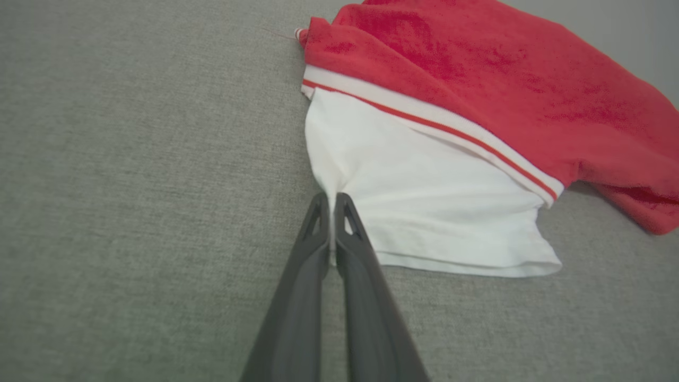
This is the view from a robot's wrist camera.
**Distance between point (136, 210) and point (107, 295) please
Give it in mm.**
33

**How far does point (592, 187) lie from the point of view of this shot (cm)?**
17.5

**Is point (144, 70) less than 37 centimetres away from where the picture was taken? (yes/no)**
yes

